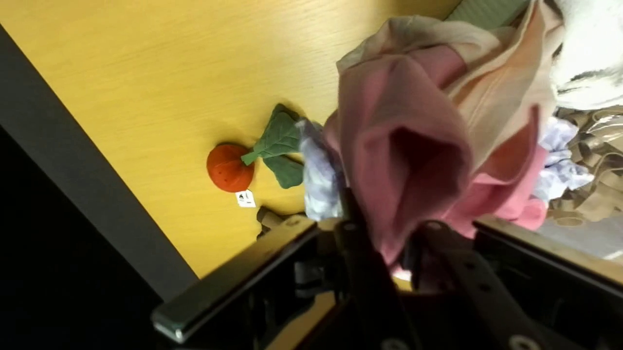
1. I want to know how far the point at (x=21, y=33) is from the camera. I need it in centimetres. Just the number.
54.1
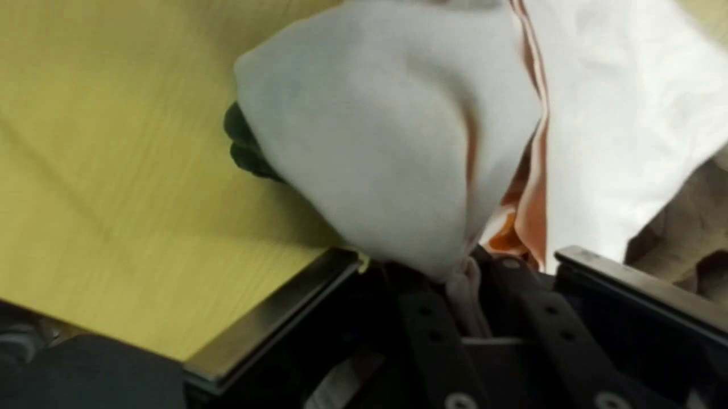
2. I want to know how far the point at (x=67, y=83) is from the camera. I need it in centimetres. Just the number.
24.8
